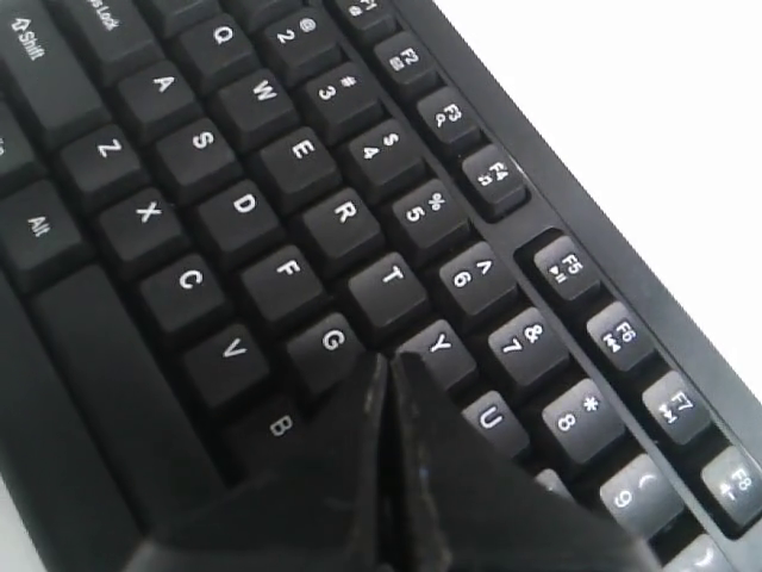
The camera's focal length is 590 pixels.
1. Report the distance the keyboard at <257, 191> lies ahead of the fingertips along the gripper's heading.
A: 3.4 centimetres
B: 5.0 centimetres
A
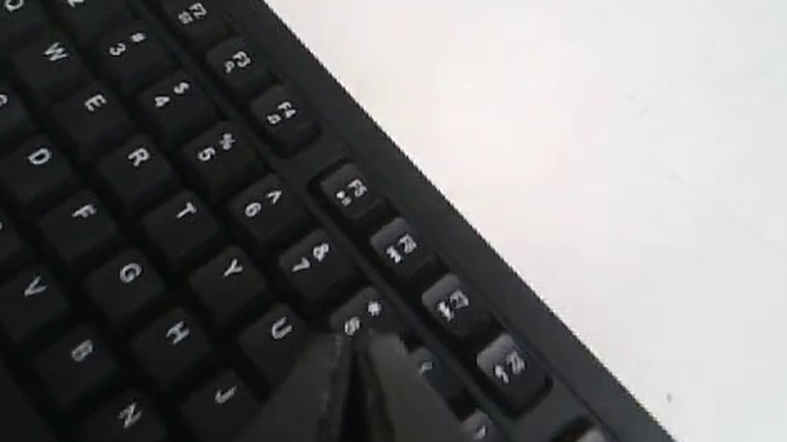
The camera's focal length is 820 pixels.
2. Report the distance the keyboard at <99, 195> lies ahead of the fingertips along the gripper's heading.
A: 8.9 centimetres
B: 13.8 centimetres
A
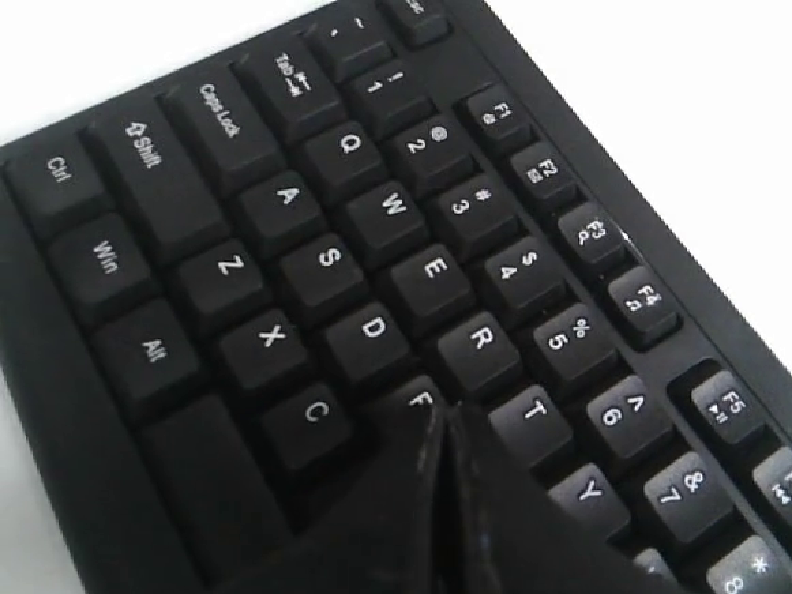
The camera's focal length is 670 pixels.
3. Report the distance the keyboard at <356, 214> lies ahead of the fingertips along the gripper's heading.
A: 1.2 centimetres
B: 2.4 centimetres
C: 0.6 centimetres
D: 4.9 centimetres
D
